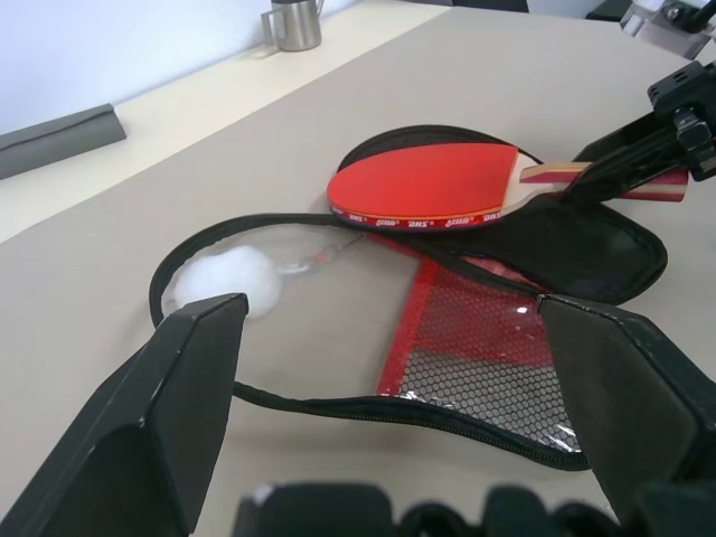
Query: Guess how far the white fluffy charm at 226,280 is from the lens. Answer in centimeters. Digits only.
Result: 26.8
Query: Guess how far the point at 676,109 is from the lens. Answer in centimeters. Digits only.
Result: 25.2
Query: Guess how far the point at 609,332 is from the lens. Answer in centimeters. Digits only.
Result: 7.5
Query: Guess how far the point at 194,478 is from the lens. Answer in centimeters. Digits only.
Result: 7.0
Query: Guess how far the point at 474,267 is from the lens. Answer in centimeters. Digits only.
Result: 28.1
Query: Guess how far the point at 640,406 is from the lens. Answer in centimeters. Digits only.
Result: 6.7
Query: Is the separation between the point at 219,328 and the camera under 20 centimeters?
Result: yes
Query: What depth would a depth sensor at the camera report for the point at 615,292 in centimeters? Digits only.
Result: 26.7
